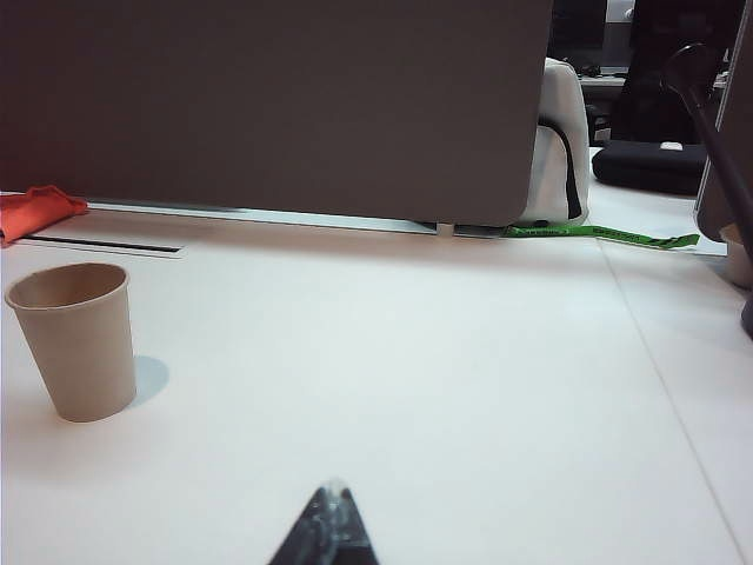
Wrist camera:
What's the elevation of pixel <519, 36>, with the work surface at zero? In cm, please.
around 25.0cm
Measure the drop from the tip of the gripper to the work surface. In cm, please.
around 17.3cm
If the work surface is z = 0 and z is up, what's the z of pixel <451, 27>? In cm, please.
around 25.8cm
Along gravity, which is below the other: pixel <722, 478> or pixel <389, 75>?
pixel <722, 478>
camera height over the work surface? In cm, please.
around 24.7cm
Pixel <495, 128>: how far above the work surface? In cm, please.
around 15.0cm
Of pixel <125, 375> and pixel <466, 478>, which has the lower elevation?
pixel <466, 478>
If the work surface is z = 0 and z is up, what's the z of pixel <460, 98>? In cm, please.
around 18.3cm
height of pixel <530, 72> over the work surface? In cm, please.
around 21.4cm
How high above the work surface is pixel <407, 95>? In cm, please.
around 18.4cm
